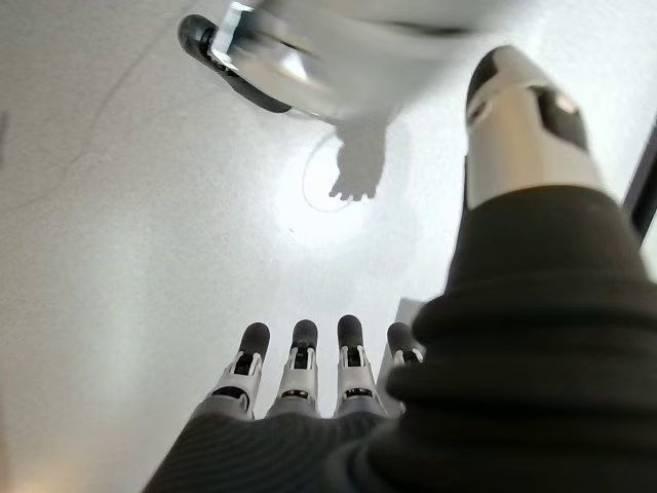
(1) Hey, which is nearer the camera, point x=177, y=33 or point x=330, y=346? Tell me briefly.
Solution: Between point x=177, y=33 and point x=330, y=346, the one closer to the camera is point x=177, y=33.
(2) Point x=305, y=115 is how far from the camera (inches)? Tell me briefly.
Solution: Seen from the camera, point x=305, y=115 lies at a depth of 20.1 inches.
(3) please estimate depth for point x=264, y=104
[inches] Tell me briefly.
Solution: Measured from the camera, point x=264, y=104 is 19.6 inches away.
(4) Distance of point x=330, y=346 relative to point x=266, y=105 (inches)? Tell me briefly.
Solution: The real-world distance between point x=266, y=105 and point x=330, y=346 is approximately 17.4 inches.
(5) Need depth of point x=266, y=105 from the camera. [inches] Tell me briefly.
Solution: Relative to the camera, point x=266, y=105 sits at a depth of 19.6 inches.
